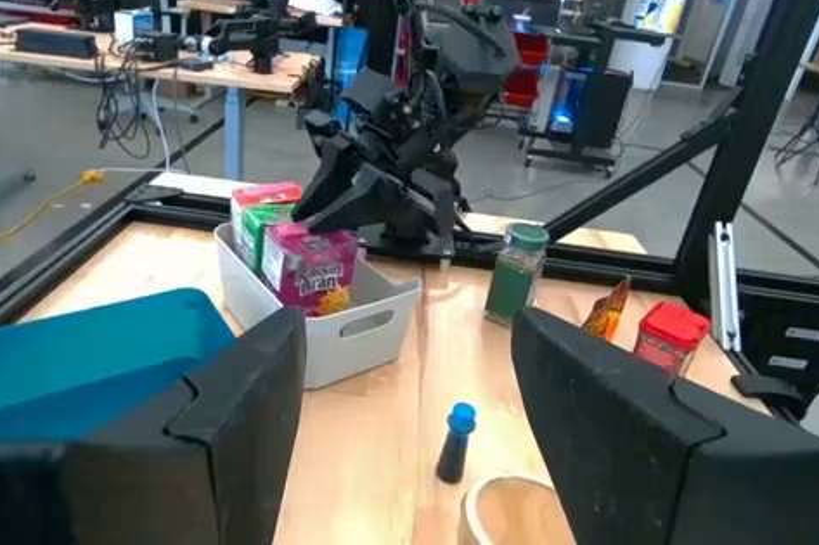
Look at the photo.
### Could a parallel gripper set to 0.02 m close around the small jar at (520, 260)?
no

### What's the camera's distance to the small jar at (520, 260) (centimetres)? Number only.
57.5

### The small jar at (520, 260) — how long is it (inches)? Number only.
4.4

